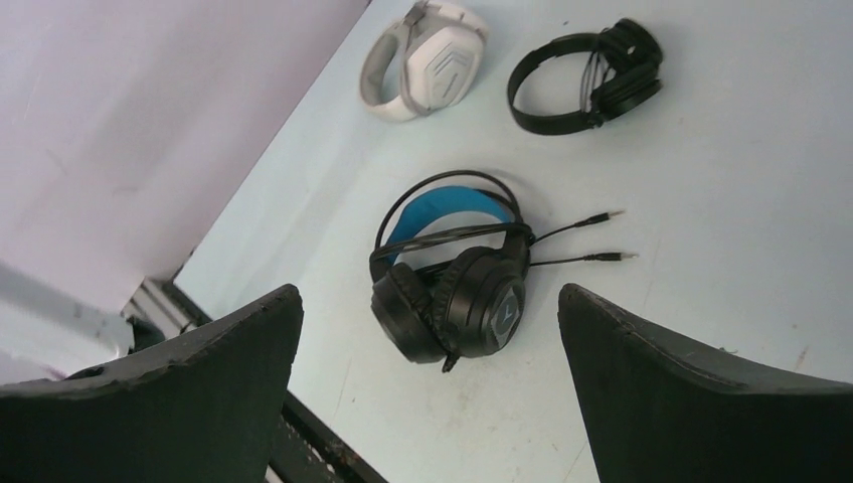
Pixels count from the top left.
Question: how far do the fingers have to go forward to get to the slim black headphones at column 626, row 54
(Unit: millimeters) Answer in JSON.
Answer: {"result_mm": 352}

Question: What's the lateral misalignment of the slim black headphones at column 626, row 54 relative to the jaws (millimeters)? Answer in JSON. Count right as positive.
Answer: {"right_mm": 204}

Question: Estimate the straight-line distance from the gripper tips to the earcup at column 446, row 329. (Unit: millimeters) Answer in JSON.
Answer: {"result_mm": 225}

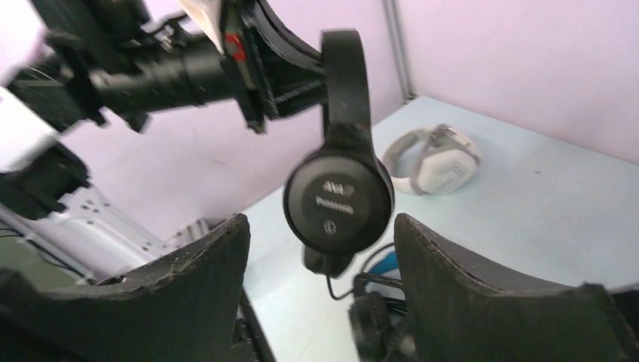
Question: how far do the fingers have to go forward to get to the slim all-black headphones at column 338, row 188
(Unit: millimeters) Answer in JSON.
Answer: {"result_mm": 30}

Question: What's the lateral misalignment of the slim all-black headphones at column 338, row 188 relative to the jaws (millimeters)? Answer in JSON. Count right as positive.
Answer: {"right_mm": 10}

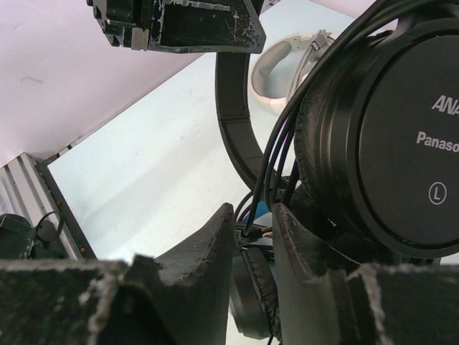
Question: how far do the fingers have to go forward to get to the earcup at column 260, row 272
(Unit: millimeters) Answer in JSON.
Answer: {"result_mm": 48}

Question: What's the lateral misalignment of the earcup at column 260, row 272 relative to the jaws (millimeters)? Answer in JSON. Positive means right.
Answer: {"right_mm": 8}

